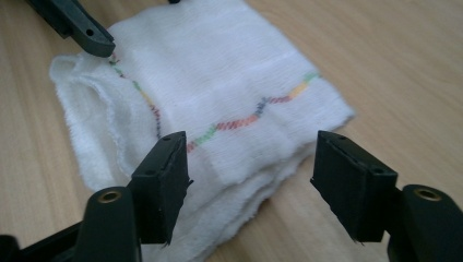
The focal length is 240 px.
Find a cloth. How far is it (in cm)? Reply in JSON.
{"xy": [204, 73], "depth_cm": 14.5}
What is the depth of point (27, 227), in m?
0.117
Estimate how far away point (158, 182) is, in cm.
6.5
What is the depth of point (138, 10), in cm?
20.0
